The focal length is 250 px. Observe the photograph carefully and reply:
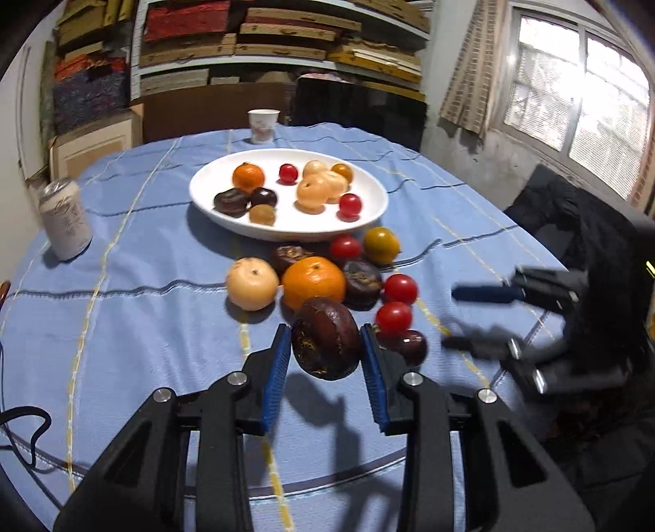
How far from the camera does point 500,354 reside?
114 millimetres

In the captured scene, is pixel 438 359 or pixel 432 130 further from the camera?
pixel 432 130

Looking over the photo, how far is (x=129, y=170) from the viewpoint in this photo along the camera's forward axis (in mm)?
376

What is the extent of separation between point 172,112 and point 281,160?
112.9 centimetres

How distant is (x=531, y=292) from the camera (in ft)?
0.477

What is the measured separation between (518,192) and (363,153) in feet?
3.939

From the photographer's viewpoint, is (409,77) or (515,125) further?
(409,77)

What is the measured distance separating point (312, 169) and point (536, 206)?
125.3 centimetres

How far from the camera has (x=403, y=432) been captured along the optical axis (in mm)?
64

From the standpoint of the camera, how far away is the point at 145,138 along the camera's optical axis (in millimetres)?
955

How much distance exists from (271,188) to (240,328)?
0.225 meters

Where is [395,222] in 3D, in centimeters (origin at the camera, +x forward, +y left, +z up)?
(33.0, -9.8, 6.4)

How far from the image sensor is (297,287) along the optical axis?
0.175 m

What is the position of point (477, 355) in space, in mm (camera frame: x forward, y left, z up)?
(122, -91, -50)

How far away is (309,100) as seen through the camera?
3.835 ft

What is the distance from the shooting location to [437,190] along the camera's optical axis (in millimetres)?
456

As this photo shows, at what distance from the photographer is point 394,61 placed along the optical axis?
1.199 m

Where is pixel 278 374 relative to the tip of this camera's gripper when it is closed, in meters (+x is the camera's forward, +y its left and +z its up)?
(-0.043, 0.017, -0.004)

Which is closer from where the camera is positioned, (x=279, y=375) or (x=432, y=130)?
(x=279, y=375)

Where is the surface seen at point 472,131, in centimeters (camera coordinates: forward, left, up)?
(117.3, -91.0, 85.1)

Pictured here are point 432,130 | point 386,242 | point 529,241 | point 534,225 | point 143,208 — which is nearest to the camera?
point 386,242

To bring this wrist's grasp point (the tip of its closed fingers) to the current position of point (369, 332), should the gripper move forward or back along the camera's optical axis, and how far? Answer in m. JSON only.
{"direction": "back", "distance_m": 0.020}

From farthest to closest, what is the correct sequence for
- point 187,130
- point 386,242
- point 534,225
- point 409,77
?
point 409,77, point 187,130, point 534,225, point 386,242

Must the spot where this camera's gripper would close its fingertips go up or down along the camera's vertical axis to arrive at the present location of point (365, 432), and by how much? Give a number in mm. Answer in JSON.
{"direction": "down", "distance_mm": 65}

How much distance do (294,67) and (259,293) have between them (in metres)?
1.581

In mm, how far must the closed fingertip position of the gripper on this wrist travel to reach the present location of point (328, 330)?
25

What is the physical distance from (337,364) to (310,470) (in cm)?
7.2
